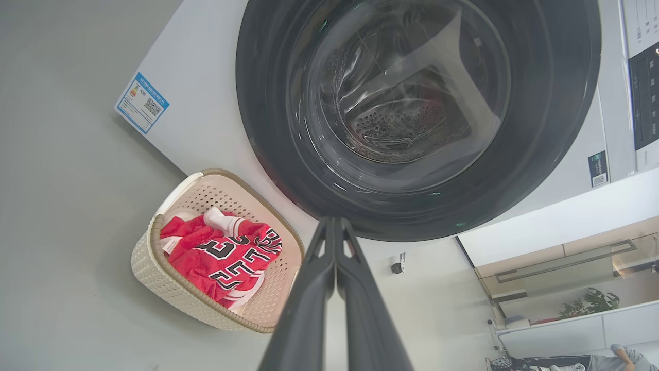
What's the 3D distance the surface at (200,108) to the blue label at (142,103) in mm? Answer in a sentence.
I get 100 mm.
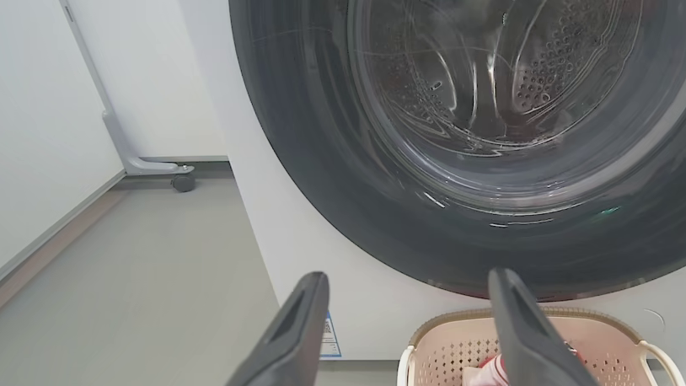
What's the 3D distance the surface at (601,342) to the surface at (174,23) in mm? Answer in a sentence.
I get 957 mm.
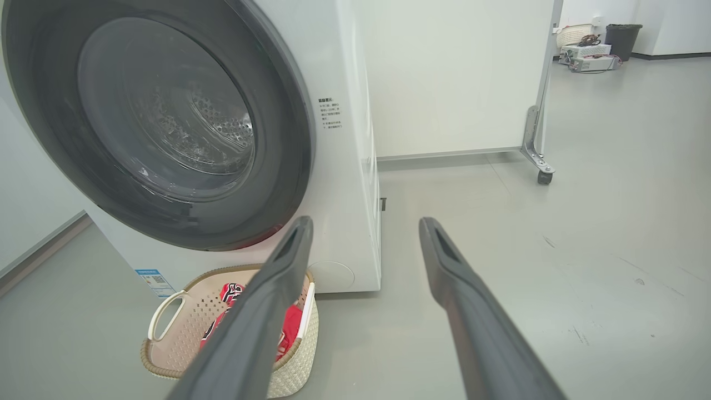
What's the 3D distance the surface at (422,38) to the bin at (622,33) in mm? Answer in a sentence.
I get 2236 mm.
